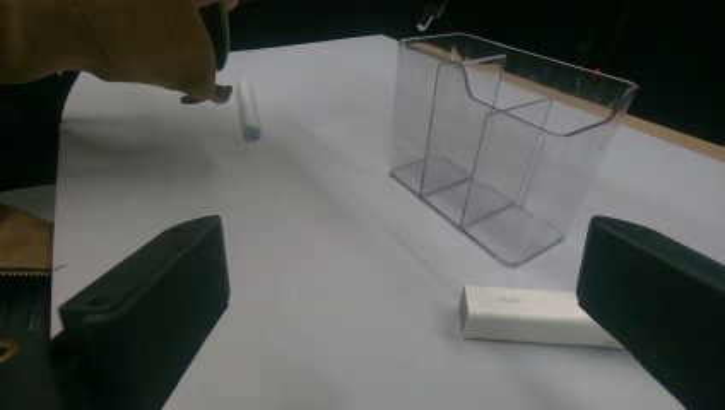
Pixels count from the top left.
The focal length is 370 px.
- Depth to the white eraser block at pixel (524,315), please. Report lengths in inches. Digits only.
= 6.6
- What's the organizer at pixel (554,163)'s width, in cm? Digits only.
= 13.0
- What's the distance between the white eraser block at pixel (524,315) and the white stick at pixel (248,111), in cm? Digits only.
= 31.1
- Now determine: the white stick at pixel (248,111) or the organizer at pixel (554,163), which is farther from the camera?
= white stick
